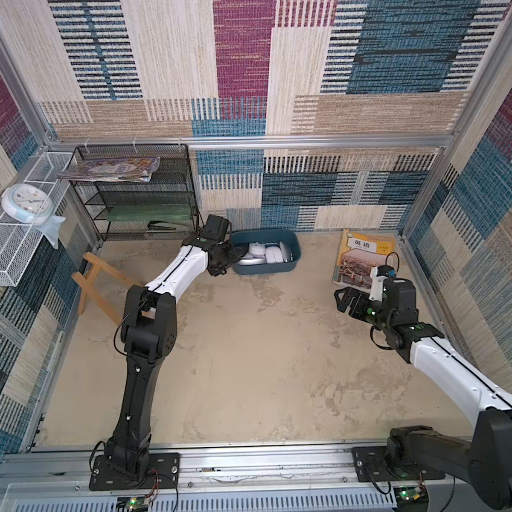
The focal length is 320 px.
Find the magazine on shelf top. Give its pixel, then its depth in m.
(110, 167), 0.918 m
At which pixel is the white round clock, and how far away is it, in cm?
(28, 202), 76.2 cm
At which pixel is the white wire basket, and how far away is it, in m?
(32, 202), 0.767 m
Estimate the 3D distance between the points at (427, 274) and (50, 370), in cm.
126.9
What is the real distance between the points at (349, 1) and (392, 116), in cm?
32.7
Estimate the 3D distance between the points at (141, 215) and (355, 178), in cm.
71.1
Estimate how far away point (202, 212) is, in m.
1.174
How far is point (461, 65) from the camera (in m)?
0.820
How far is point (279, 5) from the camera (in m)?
0.709
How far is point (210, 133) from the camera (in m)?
0.951
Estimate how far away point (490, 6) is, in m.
0.728
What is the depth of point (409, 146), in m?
0.998
